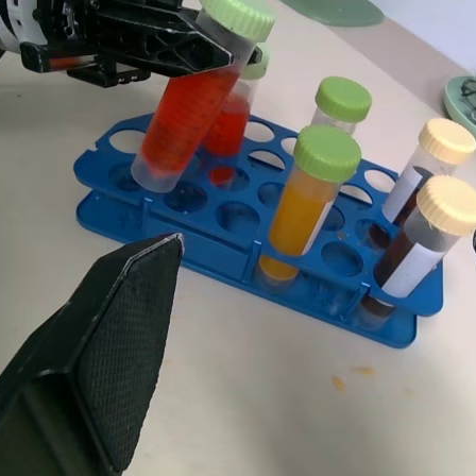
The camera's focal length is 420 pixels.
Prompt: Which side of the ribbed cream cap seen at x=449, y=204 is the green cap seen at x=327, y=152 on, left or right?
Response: left

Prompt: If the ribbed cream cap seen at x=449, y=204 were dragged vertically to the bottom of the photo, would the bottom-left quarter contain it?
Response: no

